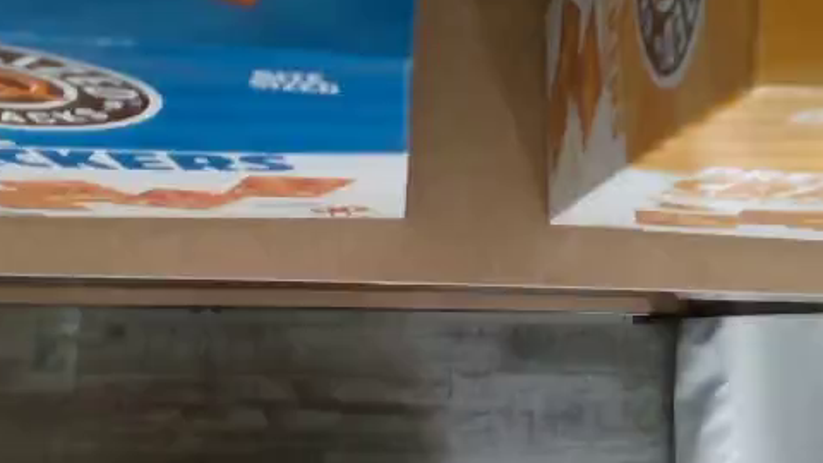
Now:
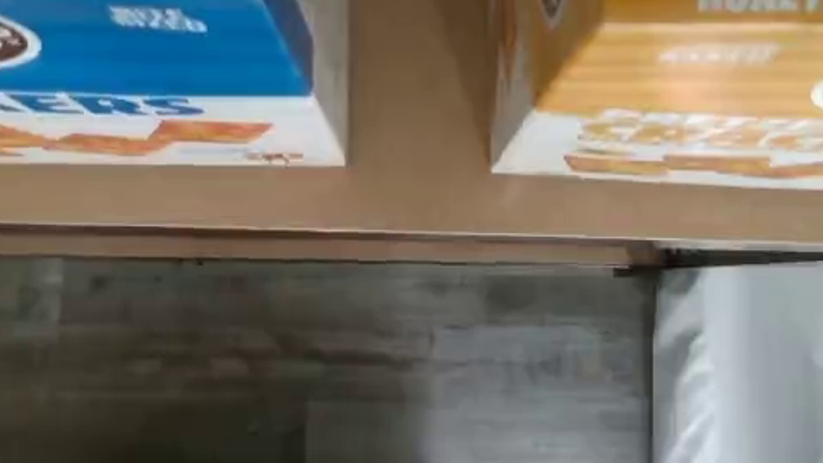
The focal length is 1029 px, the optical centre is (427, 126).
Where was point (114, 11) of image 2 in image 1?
[255, 74]
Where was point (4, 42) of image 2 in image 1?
[125, 103]
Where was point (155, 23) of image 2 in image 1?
[290, 85]
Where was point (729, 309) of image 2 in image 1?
[752, 359]
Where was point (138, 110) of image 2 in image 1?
[230, 166]
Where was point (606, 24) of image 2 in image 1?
[756, 87]
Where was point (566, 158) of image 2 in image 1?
[637, 212]
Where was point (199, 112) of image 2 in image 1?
[289, 168]
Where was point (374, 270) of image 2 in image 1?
[392, 317]
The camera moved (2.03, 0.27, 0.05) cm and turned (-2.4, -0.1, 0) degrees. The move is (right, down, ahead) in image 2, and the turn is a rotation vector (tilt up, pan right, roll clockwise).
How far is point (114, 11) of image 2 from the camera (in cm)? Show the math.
Match in image 1: (255, 74)
Lens distortion: small
Corrected for the turn = (255, 74) rotated by (2.4, 0.1, 0) degrees = (256, 31)
Parallax in x = 256 − 114 = 142 px
Pixels from centre = 256 − 427 = -171 px
Depth = (focal length × move right − pixels from centre × move ahead) / parallax = (1029 × 2.03 − (-171) × 0.05) / 142 = (2088.87 − (-8.55)) / 142 = 2097.42 / 142 = 14.8 cm
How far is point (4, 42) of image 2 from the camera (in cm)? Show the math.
Match in image 1: (125, 103)
Lens distortion: small
Corrected for the turn = (125, 103) rotated by (2.4, 0.1, 0) degrees = (126, 60)
Parallax in x = 126 − 4 = 122 px
Pixels from centre = 126 − 427 = -301 px
Depth = (focal length × move right − pixels from centre × move ahead) / parallax = (1029 × 2.03 − (-301) × 0.05) / 122 = (2088.87 − (-15.05)) / 122 = 2103.92 / 122 = 17.2 cm
